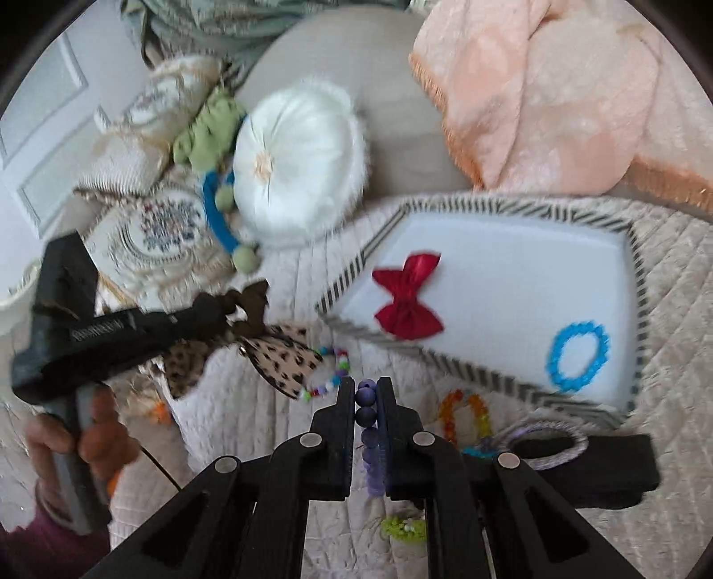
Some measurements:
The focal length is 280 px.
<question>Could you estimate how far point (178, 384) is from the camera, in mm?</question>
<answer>I'd estimate 177 millimeters.</answer>
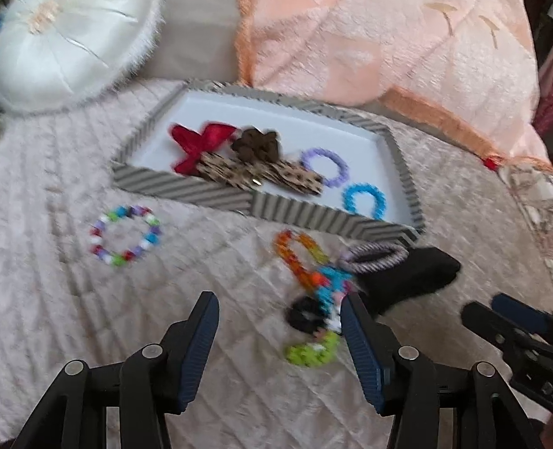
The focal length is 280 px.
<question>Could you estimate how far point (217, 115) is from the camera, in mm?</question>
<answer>I'd estimate 382 millimeters.</answer>
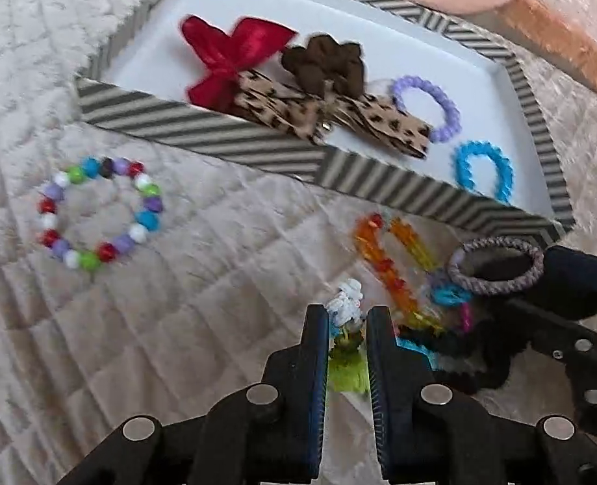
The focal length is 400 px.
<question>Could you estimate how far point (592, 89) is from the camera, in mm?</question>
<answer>I'd estimate 488 millimeters.</answer>
